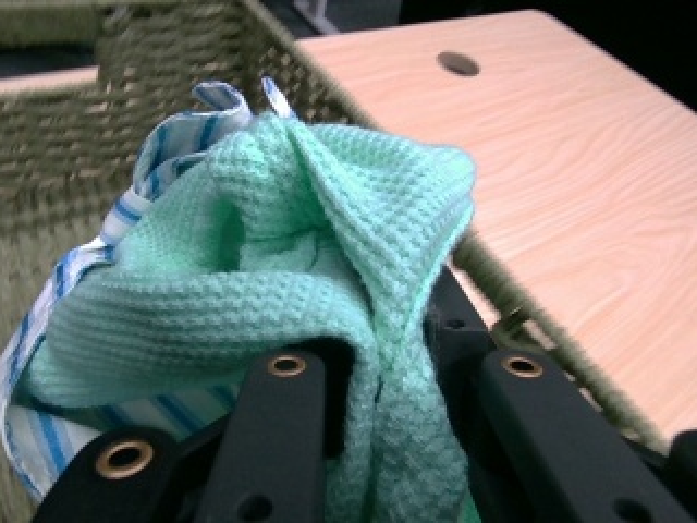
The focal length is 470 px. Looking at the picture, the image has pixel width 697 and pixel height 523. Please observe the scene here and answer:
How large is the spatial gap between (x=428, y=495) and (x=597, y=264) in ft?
1.15

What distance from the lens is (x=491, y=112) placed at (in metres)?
0.48

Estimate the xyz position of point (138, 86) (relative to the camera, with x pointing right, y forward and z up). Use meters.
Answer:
(-0.126, 0.278, 0.105)

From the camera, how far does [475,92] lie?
1.627 ft

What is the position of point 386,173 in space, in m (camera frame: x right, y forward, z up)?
(0.008, 0.097, 0.018)

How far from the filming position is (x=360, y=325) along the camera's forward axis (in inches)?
3.14

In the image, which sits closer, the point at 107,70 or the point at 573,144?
the point at 107,70

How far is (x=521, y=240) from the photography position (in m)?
0.37

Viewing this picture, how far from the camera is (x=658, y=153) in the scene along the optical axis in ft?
1.65

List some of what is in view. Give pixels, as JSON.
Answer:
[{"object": "blue-striped cloth", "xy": [127, 205]}]

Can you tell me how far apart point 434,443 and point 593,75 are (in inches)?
25.05

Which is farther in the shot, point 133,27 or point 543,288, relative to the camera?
point 543,288

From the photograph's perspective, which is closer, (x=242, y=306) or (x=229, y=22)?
(x=242, y=306)

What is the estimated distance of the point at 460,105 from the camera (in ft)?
1.55

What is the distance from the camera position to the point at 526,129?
0.47 m

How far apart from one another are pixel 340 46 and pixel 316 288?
46.9cm

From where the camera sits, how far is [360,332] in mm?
79
